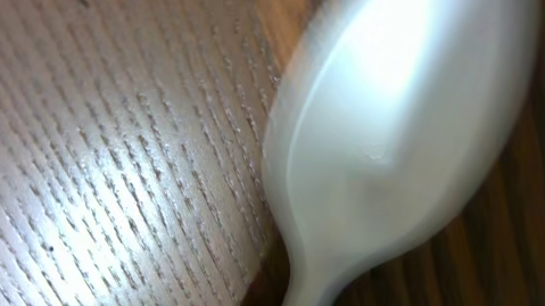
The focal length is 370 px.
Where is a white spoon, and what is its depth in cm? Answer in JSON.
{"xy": [397, 104], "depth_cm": 7.4}
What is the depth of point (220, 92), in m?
0.079
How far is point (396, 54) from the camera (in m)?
0.071
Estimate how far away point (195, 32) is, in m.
0.075
